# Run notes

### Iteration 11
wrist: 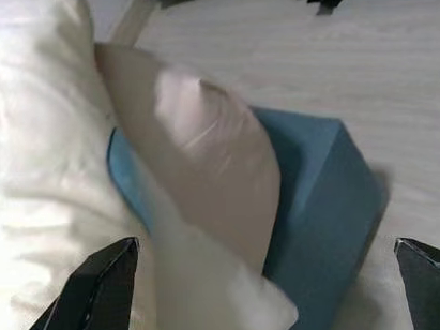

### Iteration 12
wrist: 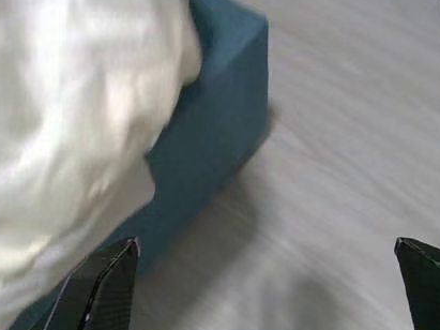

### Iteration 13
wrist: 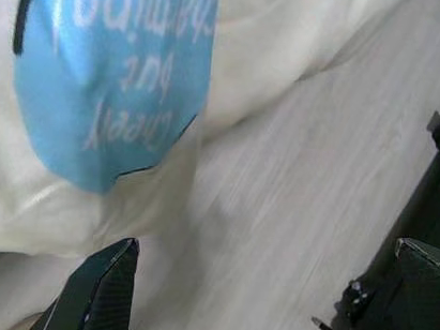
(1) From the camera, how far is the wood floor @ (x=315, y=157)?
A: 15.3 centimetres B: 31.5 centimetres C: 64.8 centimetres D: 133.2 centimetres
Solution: C: 64.8 centimetres
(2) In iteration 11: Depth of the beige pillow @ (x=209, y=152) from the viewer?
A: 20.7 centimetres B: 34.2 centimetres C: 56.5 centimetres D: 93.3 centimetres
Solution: B: 34.2 centimetres
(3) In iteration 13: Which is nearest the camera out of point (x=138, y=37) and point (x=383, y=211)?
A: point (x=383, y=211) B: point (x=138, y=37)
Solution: B: point (x=138, y=37)
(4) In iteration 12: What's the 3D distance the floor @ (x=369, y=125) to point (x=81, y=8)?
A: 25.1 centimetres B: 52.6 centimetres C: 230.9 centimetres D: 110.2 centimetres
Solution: B: 52.6 centimetres
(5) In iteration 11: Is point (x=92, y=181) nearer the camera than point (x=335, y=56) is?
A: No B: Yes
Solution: B: Yes
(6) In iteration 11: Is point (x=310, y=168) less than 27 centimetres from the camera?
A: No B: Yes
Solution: A: No
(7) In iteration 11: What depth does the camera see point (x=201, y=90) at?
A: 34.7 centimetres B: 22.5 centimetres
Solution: A: 34.7 centimetres
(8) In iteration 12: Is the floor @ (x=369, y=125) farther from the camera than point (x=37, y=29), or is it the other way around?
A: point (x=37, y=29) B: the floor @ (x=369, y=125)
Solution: B: the floor @ (x=369, y=125)
